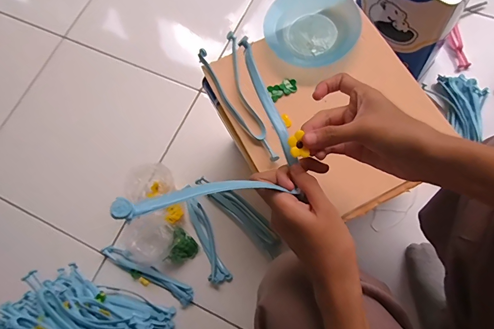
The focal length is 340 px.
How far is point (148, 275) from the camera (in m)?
0.632
